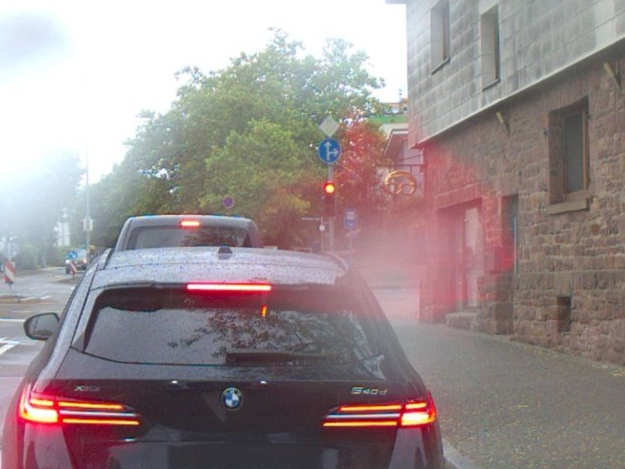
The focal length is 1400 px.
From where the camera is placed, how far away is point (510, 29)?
66.9ft

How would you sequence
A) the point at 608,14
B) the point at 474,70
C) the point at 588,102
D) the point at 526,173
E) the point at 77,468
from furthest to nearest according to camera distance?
the point at 474,70, the point at 526,173, the point at 588,102, the point at 608,14, the point at 77,468

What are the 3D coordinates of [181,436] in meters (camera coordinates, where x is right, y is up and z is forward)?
(-0.50, -0.72, 5.27)

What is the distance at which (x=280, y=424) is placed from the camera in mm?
5283

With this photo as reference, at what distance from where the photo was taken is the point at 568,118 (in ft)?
63.5

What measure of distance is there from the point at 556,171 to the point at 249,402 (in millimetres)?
14575

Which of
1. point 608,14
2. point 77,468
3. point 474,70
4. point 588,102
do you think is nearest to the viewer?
point 77,468

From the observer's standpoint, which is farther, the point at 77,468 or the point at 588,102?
the point at 588,102

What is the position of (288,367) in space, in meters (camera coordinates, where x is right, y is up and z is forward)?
(-0.09, -0.48, 5.33)

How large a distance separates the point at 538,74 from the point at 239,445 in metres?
14.5

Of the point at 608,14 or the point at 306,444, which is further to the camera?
the point at 608,14

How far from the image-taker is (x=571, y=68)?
59.8ft

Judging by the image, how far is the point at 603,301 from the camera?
672 inches

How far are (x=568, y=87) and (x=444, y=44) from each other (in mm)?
7123

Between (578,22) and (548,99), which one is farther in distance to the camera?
(548,99)

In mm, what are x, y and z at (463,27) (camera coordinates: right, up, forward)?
(2434, 3180, 22883)

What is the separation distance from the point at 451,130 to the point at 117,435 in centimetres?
2028

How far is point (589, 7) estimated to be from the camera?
1696 centimetres

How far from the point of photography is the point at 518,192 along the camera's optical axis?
21.2m

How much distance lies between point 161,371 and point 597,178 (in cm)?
1289

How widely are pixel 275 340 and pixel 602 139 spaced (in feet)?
41.6

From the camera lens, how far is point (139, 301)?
542 centimetres

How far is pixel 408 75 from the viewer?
89.8 feet
